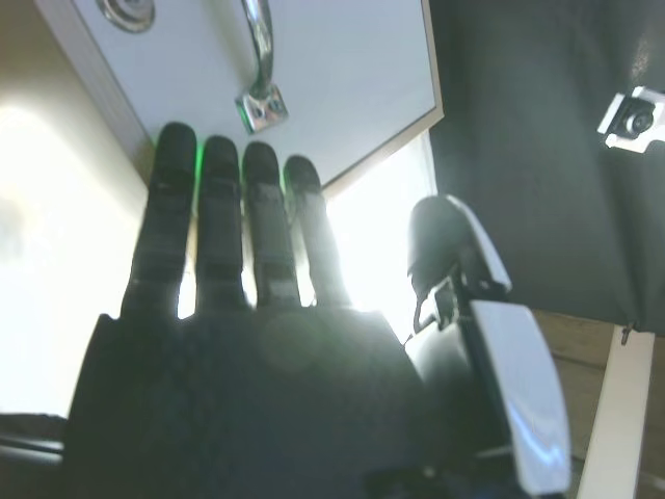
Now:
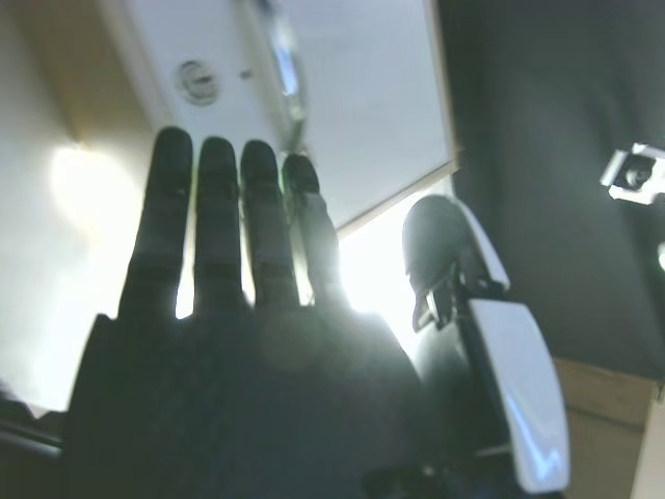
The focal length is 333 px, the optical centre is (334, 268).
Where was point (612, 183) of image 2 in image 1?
[609, 130]
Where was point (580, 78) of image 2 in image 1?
[563, 18]
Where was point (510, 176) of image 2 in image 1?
[488, 126]
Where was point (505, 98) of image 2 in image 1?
[484, 40]
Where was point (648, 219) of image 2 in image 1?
[624, 169]
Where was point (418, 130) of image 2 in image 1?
[403, 71]
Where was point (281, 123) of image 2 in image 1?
[243, 58]
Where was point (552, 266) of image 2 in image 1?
[528, 219]
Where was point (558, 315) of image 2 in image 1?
[532, 267]
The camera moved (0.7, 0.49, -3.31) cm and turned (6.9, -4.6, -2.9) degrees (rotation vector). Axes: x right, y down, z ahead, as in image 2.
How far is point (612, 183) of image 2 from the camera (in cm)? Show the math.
Same point in image 1: (609, 130)
Lens distortion: too large to triangulate
Depth by eye ≈ 32.6 cm
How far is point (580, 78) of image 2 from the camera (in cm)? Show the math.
Same point in image 1: (563, 18)
Lens distortion: too large to triangulate
Depth by eye ≈ 65.4 cm
